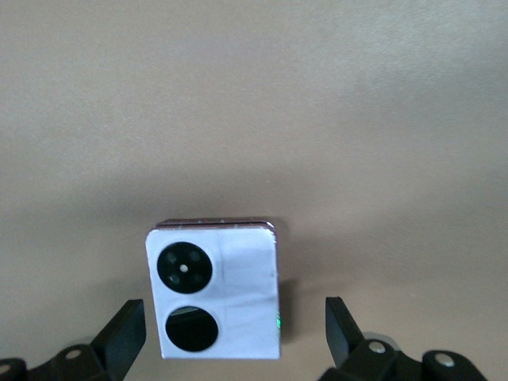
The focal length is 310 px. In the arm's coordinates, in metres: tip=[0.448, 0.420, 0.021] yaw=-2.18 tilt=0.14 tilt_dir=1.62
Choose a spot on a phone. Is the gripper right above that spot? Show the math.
Phone: at (215, 290)
Going straight down, the gripper lands at: (237, 298)
Gap right in the image ~ -0.012 m
Gap up in the image ~ 0.005 m
Image right, in the arm's axes = (cos(yaw), sin(yaw)) = (cos(-2.18), sin(-2.18)) = (-0.572, -0.820)
Image up, in the arm's axes = (-sin(yaw), cos(yaw)) = (0.820, -0.572)
Move = gap right * image right + gap up * image up = -0.012 * (-0.572, -0.820) + 0.005 * (0.820, -0.572) = (0.011, 0.007) m
New position = tip + move = (0.448, 0.420) + (0.011, 0.007) = (0.459, 0.427) m
Distance to move = sqrt(0.011**2 + 0.007**2) = 0.013 m
Lined up (within 0.02 m)? 0.013 < 0.02, so yes
